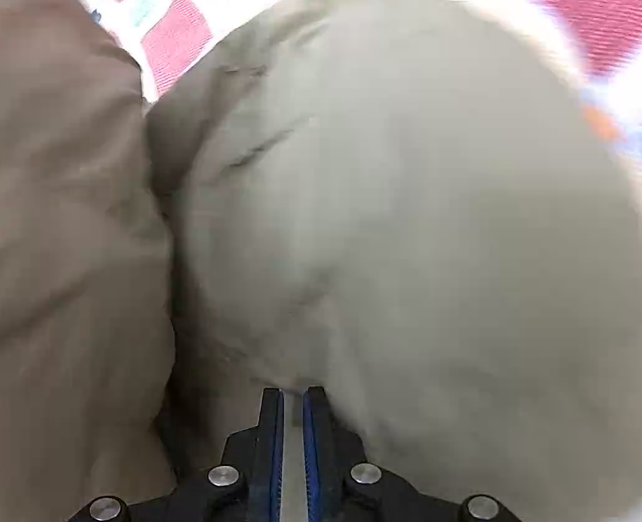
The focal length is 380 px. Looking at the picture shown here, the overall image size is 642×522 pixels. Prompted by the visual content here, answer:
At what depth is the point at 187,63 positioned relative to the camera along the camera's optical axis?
0.994ft

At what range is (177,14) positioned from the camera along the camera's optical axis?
334 mm

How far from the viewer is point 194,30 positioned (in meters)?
0.31

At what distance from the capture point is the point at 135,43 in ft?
1.24

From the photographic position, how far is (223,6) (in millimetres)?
290

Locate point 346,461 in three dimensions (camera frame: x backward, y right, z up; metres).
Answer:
(-0.077, 0.006, -0.044)

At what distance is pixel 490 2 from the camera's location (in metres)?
0.14

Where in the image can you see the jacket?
[393,216]

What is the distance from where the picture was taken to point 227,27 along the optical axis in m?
0.28

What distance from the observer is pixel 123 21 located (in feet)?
1.35
